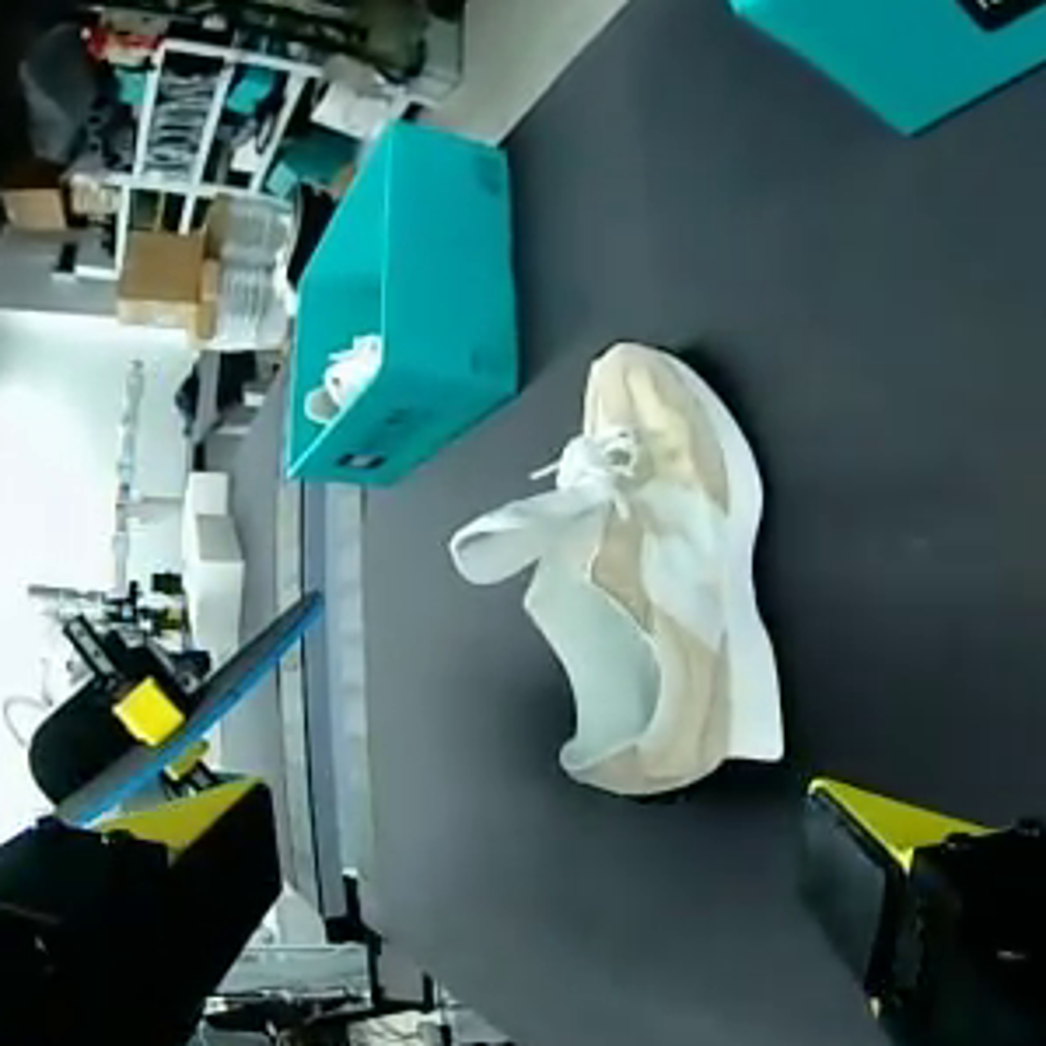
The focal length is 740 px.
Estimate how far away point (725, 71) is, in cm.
45.8
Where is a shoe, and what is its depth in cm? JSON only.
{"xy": [638, 547], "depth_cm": 38.9}
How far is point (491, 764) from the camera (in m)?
0.69
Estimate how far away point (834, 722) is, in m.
0.37
